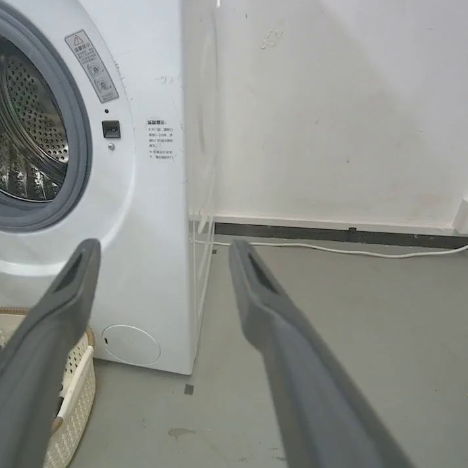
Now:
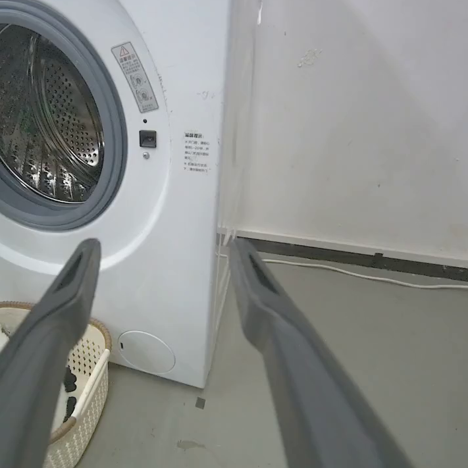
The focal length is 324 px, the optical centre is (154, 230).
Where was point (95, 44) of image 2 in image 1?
[48, 34]
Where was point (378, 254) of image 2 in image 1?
[352, 228]
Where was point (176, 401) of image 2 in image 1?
[164, 390]
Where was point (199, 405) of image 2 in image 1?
[188, 392]
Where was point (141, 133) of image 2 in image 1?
[104, 124]
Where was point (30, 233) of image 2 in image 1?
[2, 235]
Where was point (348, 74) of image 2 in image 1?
[310, 53]
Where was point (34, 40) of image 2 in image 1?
out of view
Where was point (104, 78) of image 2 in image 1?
[61, 69]
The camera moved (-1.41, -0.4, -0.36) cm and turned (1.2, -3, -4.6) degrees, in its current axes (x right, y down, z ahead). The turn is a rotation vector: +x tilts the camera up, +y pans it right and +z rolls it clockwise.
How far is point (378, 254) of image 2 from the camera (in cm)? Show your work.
In image 1: (352, 228)
Lens distortion: small
Without the rotation = (352, 228) rotated by (-1.2, 3, 4.6) degrees = (375, 252)
Disparity in x = 375 − 378 = -3 px, too small to triangulate
Estimated depth ≈ 89.2 cm
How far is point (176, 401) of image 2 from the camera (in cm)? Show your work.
In image 1: (164, 390)
Lens distortion: small
Without the rotation = (164, 390) rotated by (-1.2, 3, 4.6) degrees = (168, 400)
Disparity in x = 168 − 176 = -8 px, too small to triangulate
Estimated depth ≈ 60.8 cm
